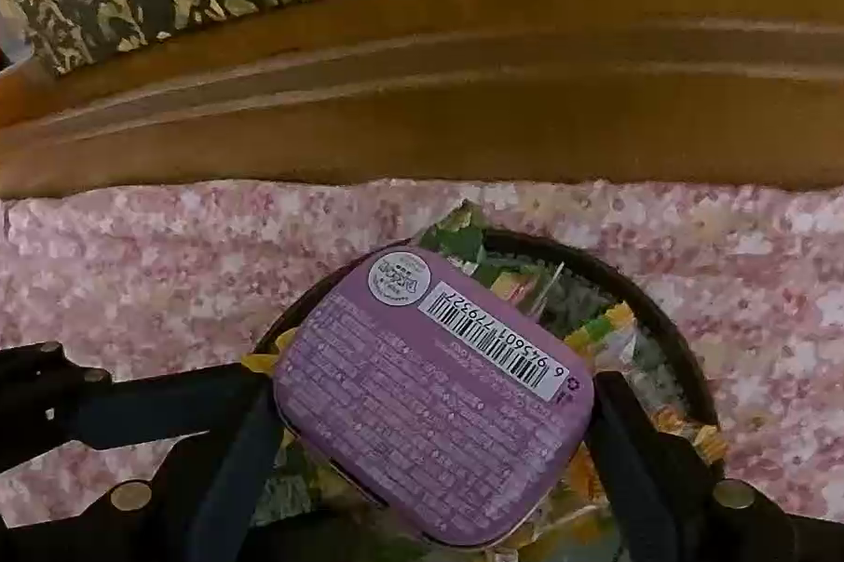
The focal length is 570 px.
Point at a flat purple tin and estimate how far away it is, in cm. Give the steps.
Pixel: (432, 393)
Edges: (360, 489), (507, 301)
Size in pixels = √((507 − 360)² + (489 − 301)²) = 239 px
Physical size ≈ 4.6 cm
Distance = focal length × physical size ÷ size in pixels = 570 × 4.6 ÷ 239 = 11.0 cm
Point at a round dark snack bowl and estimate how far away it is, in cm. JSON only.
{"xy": [692, 381], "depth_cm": 15.4}
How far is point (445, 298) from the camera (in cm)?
11.3
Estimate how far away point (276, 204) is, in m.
0.242
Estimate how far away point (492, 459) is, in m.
0.097
